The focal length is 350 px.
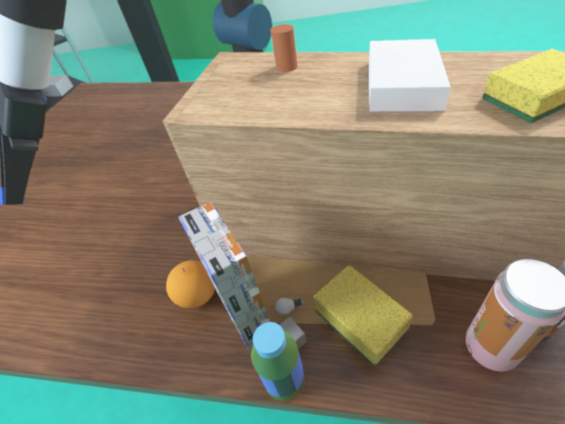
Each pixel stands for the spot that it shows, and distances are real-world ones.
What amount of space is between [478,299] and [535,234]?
115 mm

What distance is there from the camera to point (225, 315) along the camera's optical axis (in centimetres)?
48.6

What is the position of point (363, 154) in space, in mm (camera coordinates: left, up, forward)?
(-86, 60, 360)

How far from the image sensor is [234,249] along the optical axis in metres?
0.34

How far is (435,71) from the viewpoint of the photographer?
35.0 cm

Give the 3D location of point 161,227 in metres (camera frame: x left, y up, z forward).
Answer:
(0.207, -0.027, 0.622)

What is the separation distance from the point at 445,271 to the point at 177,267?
1.202 ft

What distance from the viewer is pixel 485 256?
42.9cm

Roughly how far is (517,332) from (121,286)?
1.700ft

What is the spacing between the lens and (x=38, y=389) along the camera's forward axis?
1.14 metres

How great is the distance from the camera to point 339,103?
380 mm

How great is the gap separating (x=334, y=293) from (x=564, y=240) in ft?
0.91

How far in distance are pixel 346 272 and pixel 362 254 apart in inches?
1.71

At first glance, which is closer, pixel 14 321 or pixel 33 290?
pixel 14 321

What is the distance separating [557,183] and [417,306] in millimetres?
219

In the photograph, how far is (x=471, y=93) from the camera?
0.36 meters

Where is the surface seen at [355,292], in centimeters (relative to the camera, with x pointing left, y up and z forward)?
(-9.3, -10.2, 43.5)

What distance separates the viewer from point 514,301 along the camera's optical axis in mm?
300

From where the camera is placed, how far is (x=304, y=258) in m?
0.52
